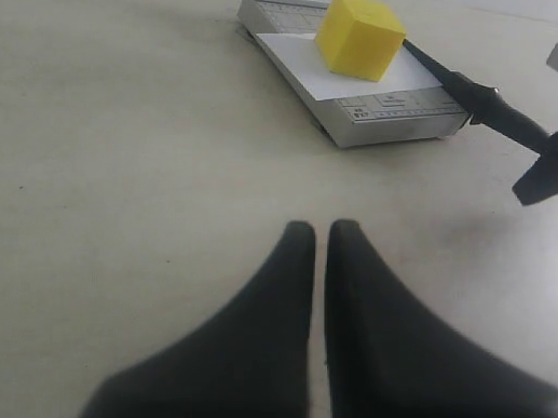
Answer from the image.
Question: Let me know the depth of the cube. Answer in a sentence.
Answer: The range from the camera to the cube is 50.5 cm.

Question: 20 cm wide hole, the cube pass or not
Answer: yes

Question: Camera-to-paper range? Answer in a sentence.
Answer: Along the camera's viewing axis, the paper is 53.3 cm out.

